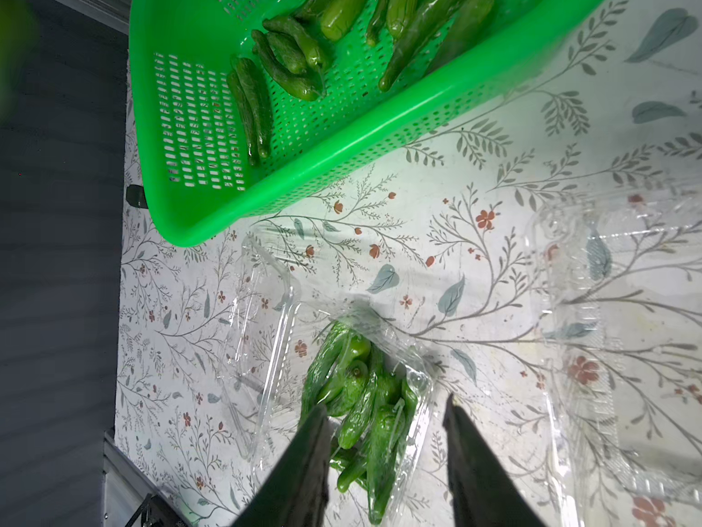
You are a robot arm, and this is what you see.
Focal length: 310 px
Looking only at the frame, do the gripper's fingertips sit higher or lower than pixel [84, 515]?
higher
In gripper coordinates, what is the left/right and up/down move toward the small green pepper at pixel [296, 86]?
left 3 inches, up 3 inches
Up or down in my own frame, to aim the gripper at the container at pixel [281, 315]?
down
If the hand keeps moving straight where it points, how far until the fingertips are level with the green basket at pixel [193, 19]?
about 13 inches
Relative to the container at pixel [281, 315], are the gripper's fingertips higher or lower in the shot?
lower
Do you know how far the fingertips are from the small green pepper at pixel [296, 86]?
about 11 inches
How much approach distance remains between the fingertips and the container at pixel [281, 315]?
about 8 inches
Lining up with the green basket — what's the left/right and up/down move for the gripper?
left 8 inches, up 6 inches
